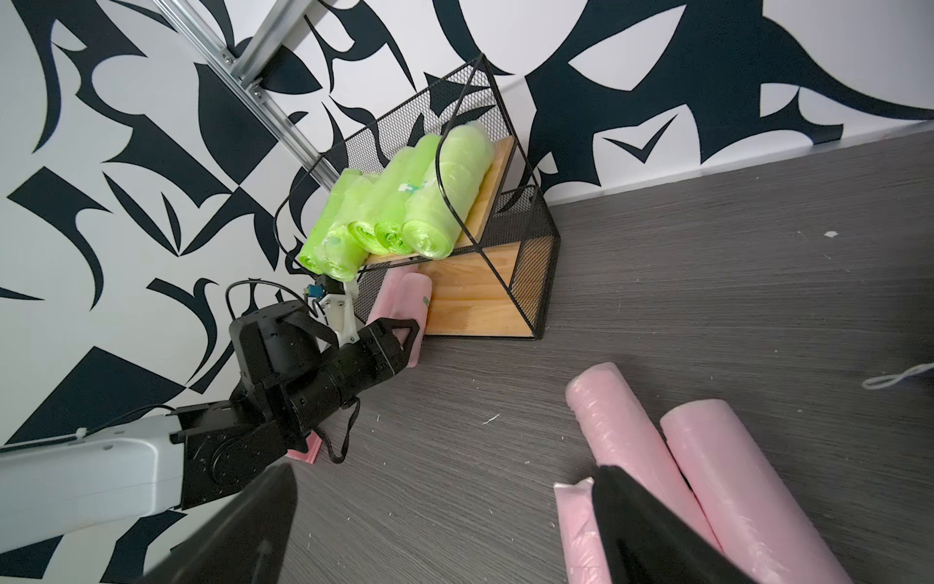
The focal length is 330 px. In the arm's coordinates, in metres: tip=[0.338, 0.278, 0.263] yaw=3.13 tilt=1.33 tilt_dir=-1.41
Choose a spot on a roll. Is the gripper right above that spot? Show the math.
Roll: at (631, 444)
Going straight down, the gripper lands: below the image
Offset right in the image ≈ 0.030 m
Offset up in the image ≈ 0.076 m
Image right, in the arm's axes = (cos(yaw), sin(yaw)) = (cos(3.13), sin(3.13)) = (-1.000, 0.012)
Image up, in the arm's axes = (-sin(yaw), cos(yaw)) = (-0.012, -1.000)
Move = offset right × image right + offset up × image up = 0.030 × (-1.000, 0.012) + 0.076 × (-0.012, -1.000) = (-0.031, -0.076) m
Goal = tip + move = (0.338, 0.278) + (-0.031, -0.076) = (0.307, 0.202) m
Length of the move = √((-0.031)² + (-0.076)²) = 0.082 m
Lined up (within 0.02 m)? 0.082 ≥ 0.02, so no
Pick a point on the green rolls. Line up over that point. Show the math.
Green rolls: at (398, 212)
Going straight down, the gripper lands: below the image
Offset right in the image ≈ -0.083 m
Offset up in the image ≈ 0.255 m
Image right, in the arm's axes = (cos(yaw), sin(yaw)) = (cos(3.13), sin(3.13)) = (-1.000, 0.012)
Image up, in the arm's axes = (-sin(yaw), cos(yaw)) = (-0.012, -1.000)
Move = offset right × image right + offset up × image up = -0.083 × (-1.000, 0.012) + 0.255 × (-0.012, -1.000) = (0.080, -0.256) m
Goal = tip + move = (0.338, 0.278) + (0.080, -0.256) = (0.418, 0.022) m
Length of the move = √(0.080² + (-0.256)²) = 0.268 m
Lined up already (within 0.02 m)? 0.268 ≥ 0.02, so no
